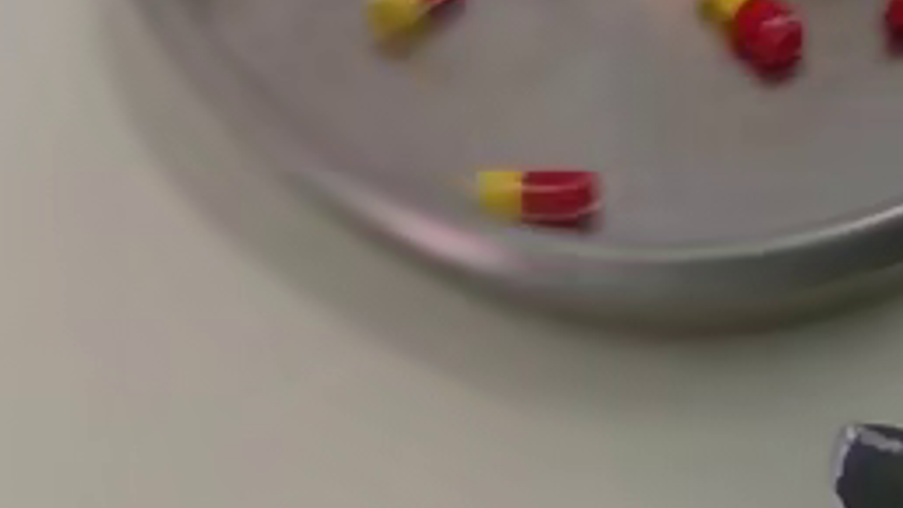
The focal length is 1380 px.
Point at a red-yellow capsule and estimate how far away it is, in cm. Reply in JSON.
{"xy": [516, 197], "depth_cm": 19.9}
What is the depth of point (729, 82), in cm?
20.6
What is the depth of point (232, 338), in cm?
20.1
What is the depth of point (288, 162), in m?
0.20
